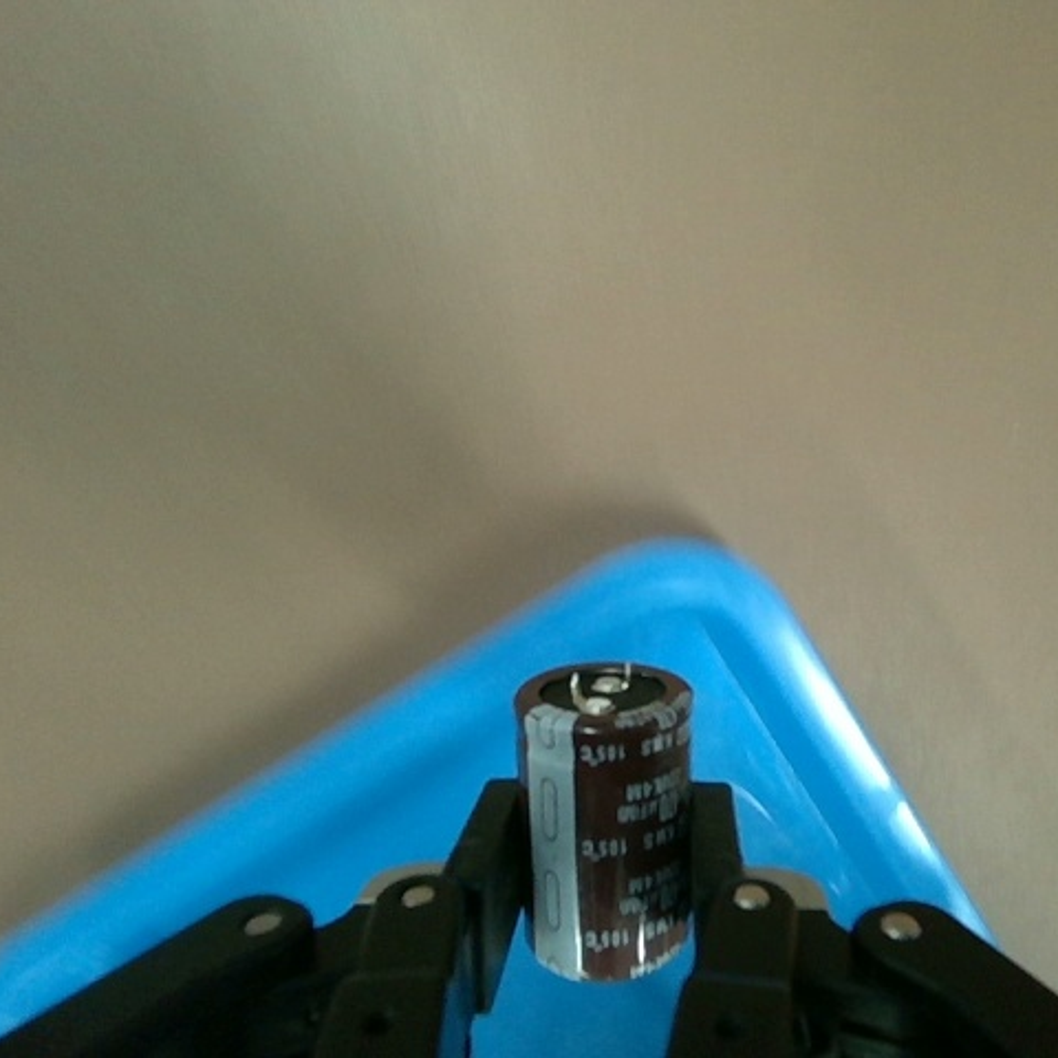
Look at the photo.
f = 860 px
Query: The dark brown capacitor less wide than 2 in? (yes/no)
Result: Yes.
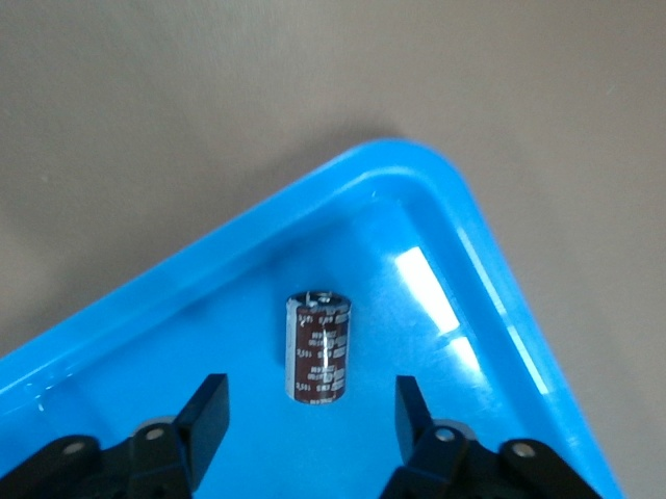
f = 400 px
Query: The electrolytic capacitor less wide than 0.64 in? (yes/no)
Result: No.
